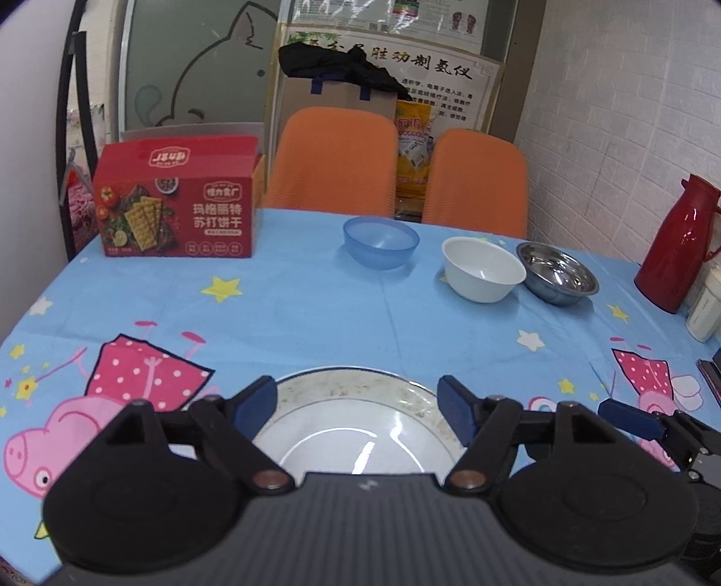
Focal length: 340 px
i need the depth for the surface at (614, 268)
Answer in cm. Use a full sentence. The distance from the camera to the surface at (614, 268) is 61.6 cm.
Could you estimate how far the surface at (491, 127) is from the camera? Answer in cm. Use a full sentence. The camera sees the surface at (491, 127) at a depth of 129.3 cm.
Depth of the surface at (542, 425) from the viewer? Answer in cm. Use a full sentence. The surface at (542, 425) lies at roughly 8.7 cm from the camera.
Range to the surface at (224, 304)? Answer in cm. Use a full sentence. The camera is separated from the surface at (224, 304) by 33.0 cm.
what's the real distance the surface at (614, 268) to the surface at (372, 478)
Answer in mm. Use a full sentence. Between the surface at (614, 268) and the surface at (372, 478), the distance is 790 mm.
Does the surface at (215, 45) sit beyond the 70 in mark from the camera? no
